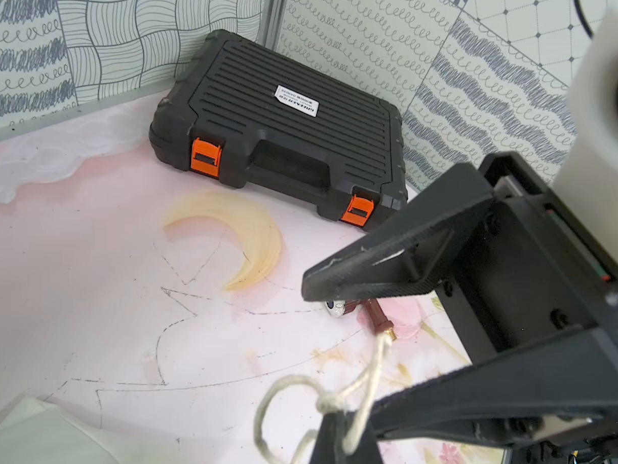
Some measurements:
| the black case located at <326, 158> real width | 35.4 cm |
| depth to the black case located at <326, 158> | 51.0 cm |
